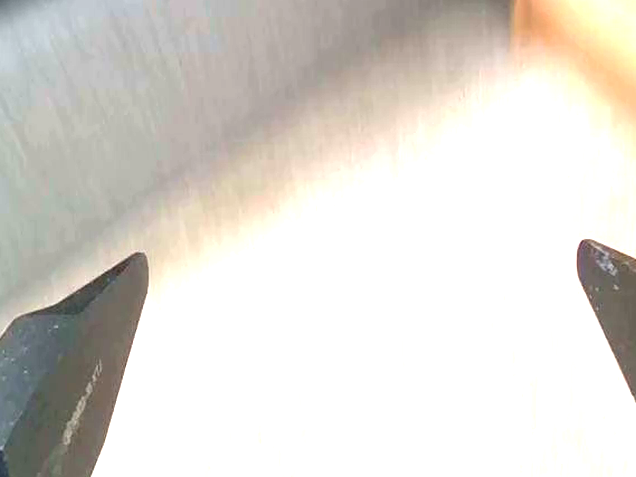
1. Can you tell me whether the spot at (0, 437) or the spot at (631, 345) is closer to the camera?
The spot at (0, 437)
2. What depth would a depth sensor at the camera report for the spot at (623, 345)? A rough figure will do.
111 millimetres
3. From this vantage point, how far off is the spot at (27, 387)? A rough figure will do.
83 millimetres
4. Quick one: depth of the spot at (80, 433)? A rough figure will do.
95 millimetres
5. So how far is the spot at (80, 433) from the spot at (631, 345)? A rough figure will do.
106 millimetres
